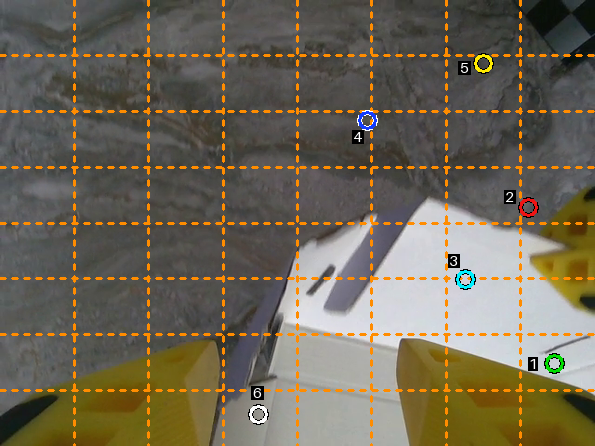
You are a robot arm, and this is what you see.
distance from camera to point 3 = 19.6 centimeters
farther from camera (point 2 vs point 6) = Point 2
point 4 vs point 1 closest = Point 1
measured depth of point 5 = 44.6 centimeters
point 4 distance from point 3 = 21.3 centimeters
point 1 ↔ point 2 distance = 17.3 centimeters
